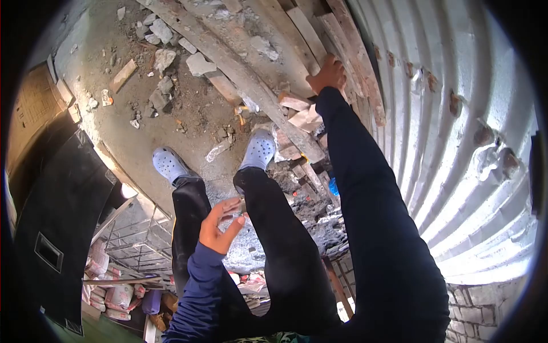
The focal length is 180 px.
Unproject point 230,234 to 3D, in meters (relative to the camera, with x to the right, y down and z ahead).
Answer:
(-0.088, 0.116, 0.323)

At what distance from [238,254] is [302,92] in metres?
1.34

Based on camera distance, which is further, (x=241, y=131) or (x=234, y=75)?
(x=241, y=131)

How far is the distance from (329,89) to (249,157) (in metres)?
0.41

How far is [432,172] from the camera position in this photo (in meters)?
0.32

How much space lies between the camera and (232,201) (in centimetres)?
36.6

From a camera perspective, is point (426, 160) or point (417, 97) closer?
point (417, 97)

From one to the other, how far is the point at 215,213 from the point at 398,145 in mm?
587

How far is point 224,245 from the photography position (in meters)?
0.31

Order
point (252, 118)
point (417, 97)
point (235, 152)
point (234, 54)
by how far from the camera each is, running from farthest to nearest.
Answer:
point (235, 152) → point (252, 118) → point (234, 54) → point (417, 97)

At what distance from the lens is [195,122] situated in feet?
1.99

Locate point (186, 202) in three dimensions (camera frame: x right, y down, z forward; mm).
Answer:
(-321, 100, 579)

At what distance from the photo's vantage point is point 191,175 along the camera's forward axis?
70.8 centimetres

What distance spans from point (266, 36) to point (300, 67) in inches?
6.12

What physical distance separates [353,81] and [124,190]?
111.5cm

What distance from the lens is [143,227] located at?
864mm

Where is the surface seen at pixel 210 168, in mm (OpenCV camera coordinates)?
(-292, -32, 761)

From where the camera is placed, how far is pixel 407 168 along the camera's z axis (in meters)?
0.48

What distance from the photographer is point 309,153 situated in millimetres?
755

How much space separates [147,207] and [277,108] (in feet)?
2.88

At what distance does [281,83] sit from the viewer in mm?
541

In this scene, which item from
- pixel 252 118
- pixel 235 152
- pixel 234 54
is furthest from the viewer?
pixel 235 152
